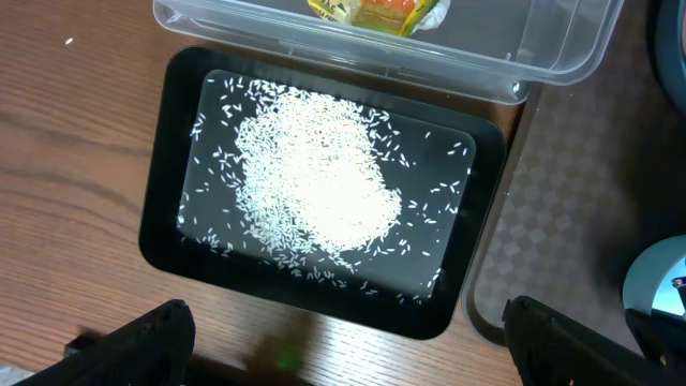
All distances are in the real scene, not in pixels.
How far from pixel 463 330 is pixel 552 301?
0.085m

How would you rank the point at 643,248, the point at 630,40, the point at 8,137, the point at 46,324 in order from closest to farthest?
the point at 630,40, the point at 643,248, the point at 8,137, the point at 46,324

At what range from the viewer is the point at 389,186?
1.012ft

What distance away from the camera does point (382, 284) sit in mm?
323

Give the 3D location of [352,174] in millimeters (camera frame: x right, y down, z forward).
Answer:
(6, -17, 309)

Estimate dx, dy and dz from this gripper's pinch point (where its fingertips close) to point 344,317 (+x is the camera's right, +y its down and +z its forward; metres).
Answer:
(0.000, 0.074, 0.206)

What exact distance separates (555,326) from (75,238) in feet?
1.343

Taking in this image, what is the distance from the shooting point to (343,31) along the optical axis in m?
0.203

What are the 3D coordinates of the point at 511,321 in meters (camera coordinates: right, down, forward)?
(0.045, 0.035, 0.094)

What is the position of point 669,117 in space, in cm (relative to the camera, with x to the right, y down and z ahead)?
(27.2, -6.4, 28.9)

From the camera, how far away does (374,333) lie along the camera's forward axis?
33.3 cm

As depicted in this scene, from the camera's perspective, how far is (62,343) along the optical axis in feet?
1.174

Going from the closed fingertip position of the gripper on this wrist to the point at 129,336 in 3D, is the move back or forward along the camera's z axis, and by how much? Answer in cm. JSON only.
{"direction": "back", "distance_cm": 2.5}

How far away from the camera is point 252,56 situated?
0.302 meters

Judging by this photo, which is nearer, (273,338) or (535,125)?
(535,125)

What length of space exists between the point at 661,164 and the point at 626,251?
0.261ft

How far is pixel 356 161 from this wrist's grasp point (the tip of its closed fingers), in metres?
0.221

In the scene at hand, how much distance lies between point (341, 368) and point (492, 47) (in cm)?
32.4

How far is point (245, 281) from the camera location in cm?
31.7

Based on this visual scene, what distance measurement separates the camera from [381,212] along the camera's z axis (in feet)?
1.024

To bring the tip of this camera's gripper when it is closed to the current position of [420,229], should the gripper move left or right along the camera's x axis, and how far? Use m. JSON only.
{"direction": "right", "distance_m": 0.068}

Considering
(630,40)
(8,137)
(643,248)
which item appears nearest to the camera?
(630,40)

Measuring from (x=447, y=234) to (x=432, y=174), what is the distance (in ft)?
0.183

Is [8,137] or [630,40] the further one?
[8,137]

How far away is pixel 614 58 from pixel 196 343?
460 mm

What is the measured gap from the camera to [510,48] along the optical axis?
28.7cm
